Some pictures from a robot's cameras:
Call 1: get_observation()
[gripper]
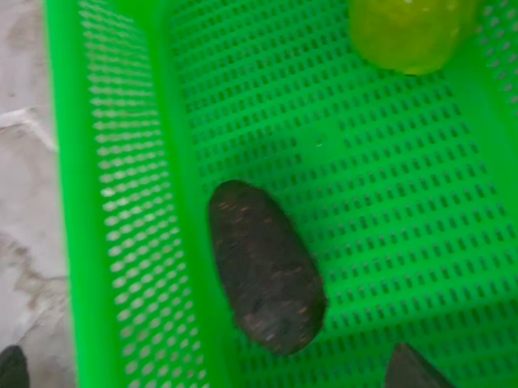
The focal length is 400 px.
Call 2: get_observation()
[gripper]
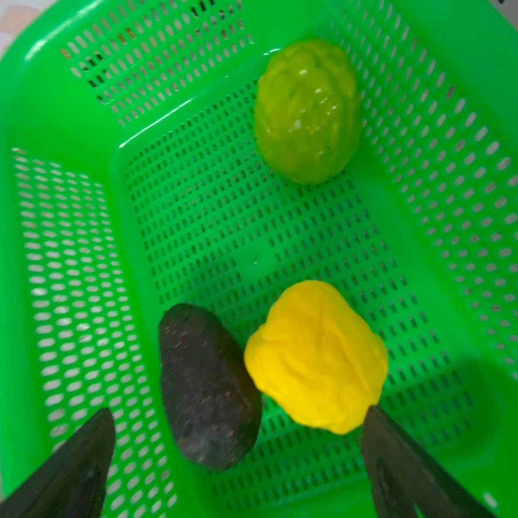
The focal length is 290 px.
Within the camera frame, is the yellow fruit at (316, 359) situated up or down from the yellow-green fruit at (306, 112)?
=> down
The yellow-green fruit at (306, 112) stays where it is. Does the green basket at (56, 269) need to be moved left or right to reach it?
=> right
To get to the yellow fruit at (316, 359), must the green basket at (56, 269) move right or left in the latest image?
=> right
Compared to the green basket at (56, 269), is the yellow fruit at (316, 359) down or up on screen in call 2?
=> down
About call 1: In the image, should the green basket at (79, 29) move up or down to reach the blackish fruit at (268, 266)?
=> down
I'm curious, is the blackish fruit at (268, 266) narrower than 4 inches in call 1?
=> Yes.
